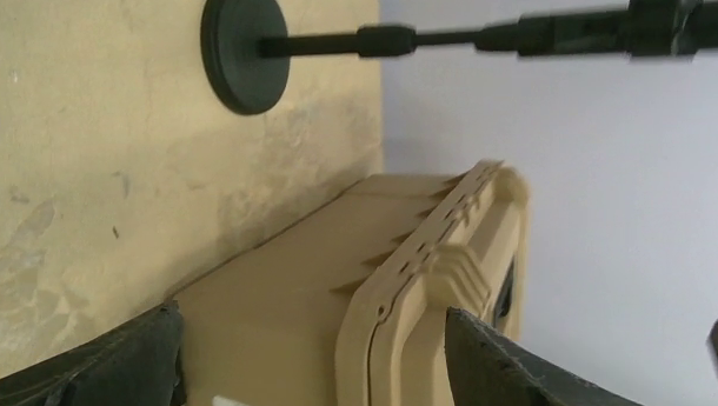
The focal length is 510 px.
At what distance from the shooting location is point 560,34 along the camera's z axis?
338 millimetres

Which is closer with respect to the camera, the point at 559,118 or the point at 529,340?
the point at 559,118

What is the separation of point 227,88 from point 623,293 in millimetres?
608

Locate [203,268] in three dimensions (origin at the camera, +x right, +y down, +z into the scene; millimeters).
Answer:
(-127, 54, 404)

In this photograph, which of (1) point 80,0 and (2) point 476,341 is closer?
(2) point 476,341

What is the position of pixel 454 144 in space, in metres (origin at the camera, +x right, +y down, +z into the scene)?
(0.138, -0.084, 0.745)

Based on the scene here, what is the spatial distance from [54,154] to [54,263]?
0.204ft

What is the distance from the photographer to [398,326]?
27.5 cm

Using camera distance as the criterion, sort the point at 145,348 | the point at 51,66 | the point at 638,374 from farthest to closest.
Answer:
1. the point at 638,374
2. the point at 51,66
3. the point at 145,348

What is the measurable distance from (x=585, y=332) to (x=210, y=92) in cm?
63.6

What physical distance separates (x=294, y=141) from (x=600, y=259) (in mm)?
467

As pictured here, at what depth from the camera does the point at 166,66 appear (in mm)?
355

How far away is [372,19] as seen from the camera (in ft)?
2.26

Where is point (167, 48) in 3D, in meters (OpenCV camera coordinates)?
(-0.134, -0.107, 0.354)

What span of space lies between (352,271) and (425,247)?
0.193ft

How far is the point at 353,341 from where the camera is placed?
27.6 centimetres

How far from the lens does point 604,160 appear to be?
2.217 feet

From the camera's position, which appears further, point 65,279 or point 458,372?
point 65,279

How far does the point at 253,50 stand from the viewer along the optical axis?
41.9 centimetres

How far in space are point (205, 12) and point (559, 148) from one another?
1.632ft

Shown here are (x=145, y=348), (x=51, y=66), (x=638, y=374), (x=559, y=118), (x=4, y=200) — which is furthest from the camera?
(x=638, y=374)

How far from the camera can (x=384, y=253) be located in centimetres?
39.1

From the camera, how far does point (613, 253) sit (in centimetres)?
70.2
